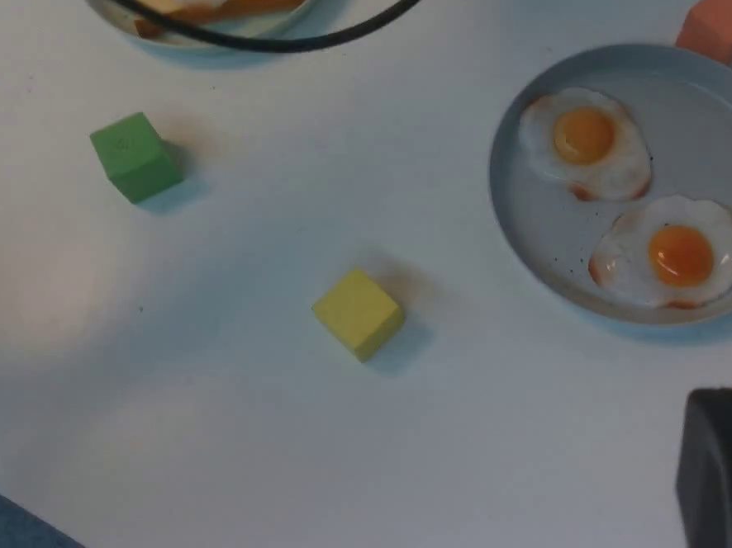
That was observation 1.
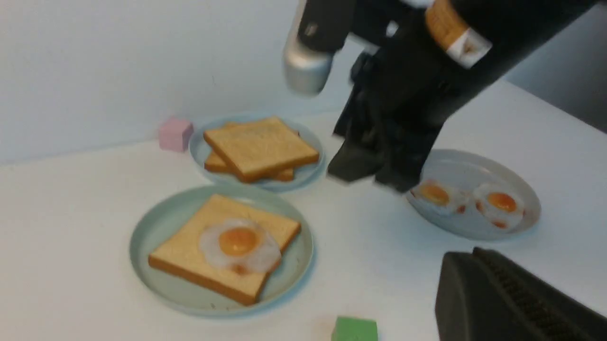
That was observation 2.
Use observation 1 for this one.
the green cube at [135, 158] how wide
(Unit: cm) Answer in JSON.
{"estimate_cm": 4}
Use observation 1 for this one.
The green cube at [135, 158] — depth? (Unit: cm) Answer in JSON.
{"estimate_cm": 43}
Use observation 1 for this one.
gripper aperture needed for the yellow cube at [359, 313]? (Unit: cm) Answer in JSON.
{"estimate_cm": 4}
